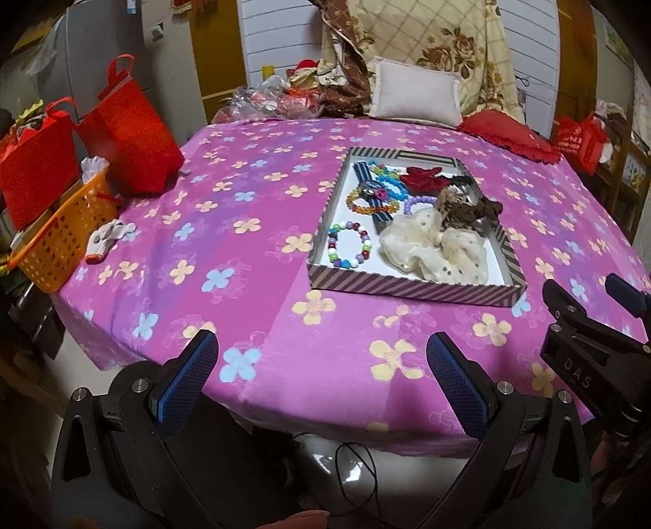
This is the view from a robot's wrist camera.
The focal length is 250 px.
please estimate depth for the spot at (468, 189)
0.365 m.
Would the spot at (229, 160) be more than 0.83 m from the camera in this shot?
Nope.
Range to the spot at (254, 167)?
0.495 m.
